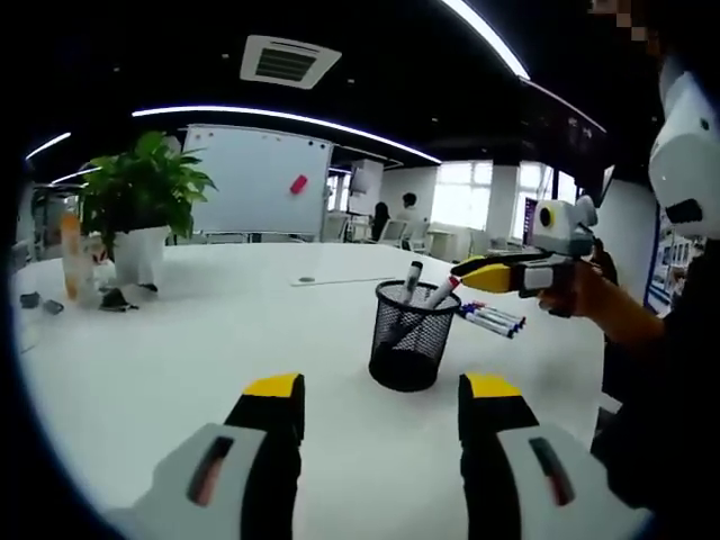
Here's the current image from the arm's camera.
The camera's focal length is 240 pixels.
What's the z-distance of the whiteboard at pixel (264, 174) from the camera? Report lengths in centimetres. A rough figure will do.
Around 119 cm.

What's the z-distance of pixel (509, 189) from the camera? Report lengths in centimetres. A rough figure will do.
Around 384 cm.

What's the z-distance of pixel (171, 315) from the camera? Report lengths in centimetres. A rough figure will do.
Around 29 cm.

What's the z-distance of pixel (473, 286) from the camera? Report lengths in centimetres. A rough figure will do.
Around 23 cm.

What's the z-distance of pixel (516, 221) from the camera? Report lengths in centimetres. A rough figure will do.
Around 379 cm.

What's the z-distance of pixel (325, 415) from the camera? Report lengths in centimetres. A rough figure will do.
Around 19 cm.

